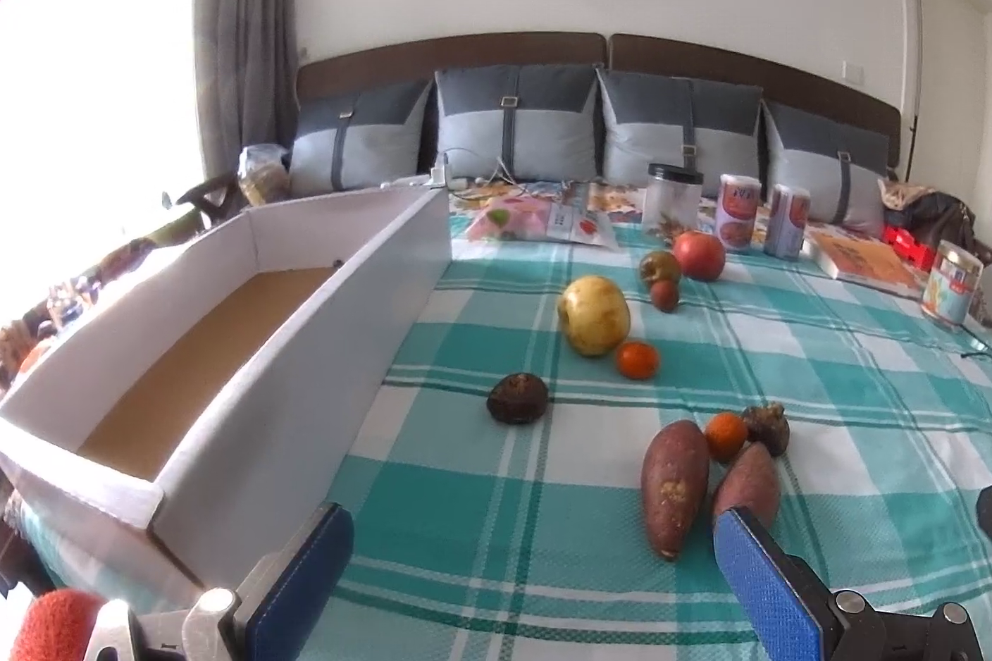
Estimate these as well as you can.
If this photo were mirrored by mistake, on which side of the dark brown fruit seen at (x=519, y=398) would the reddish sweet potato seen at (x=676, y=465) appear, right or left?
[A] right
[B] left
B

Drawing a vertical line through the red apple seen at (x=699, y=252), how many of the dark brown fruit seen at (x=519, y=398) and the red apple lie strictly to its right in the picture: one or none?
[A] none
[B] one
A

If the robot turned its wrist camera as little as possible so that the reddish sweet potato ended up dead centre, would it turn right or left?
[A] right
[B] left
A

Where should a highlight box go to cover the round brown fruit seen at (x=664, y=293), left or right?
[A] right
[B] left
A

